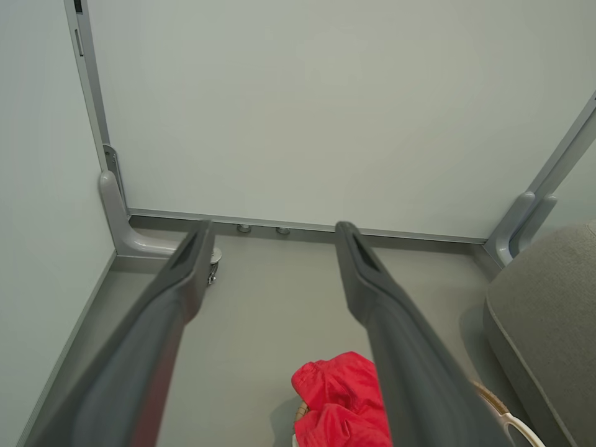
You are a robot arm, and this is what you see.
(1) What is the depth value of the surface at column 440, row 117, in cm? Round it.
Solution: ~61 centimeters.
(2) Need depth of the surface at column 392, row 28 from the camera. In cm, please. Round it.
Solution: ~50 centimeters.
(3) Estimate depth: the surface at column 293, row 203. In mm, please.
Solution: ~706 millimeters.
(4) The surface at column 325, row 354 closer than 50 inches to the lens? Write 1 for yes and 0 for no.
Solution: 1
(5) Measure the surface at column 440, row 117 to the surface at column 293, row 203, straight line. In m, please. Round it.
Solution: ~0.34 meters.
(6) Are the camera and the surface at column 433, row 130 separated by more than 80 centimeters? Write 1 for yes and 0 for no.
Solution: 0
